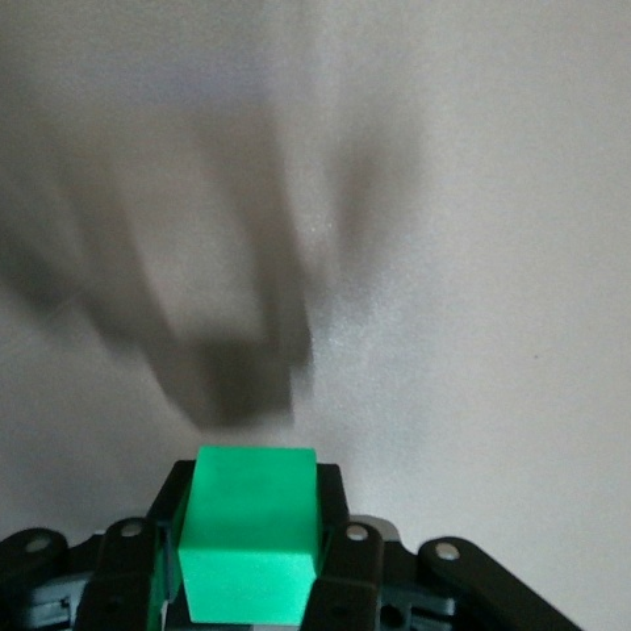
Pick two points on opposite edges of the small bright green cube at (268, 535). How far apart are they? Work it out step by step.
True size ≈ 3.4 cm
Edge pixels: (182, 534), (319, 537)
Apparent size = sqrt((319 - 182)^2 + (537 - 534)^2) = 137 px
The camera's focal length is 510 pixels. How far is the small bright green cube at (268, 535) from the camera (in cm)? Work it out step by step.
Depth = focal length * true size / apparent size = 510 * 3.4 / 137 = 12.7 cm
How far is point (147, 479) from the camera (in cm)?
20.8
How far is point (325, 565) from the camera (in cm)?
10.0
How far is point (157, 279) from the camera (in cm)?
15.9
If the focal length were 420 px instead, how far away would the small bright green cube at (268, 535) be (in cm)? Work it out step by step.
Depth = focal length * true size / apparent size = 420 * 3.4 / 137 = 10.4 cm
